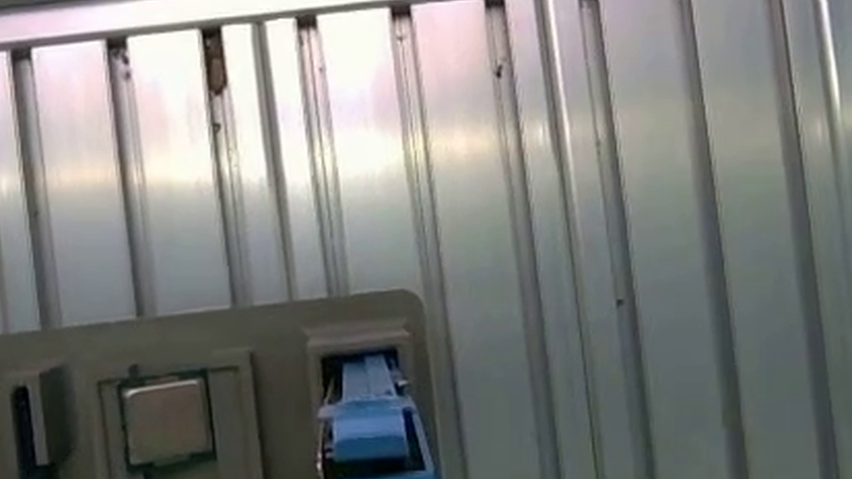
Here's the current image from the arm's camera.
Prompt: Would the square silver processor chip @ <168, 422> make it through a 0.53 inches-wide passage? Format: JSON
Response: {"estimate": false}

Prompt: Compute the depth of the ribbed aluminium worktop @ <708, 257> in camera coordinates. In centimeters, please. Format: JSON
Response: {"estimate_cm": 34.9}

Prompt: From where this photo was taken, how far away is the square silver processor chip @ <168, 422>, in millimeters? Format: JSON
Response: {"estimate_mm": 321}

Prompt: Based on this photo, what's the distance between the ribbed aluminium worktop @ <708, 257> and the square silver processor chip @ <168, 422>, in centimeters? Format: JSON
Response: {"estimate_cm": 23.4}

